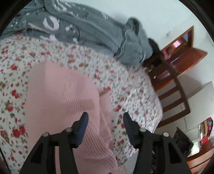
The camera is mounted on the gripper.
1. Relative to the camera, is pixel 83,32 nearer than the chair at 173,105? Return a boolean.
True
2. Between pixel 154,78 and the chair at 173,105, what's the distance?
Around 30.7 cm.
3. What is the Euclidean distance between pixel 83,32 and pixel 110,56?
Around 25.7 cm.
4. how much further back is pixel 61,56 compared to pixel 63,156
Around 23.7 cm.
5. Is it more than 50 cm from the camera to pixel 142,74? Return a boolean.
True
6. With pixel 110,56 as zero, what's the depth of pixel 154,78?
Around 14.4 cm.
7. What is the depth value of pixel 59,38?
Around 29.2 cm.
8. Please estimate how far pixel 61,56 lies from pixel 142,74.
Around 68.8 cm.
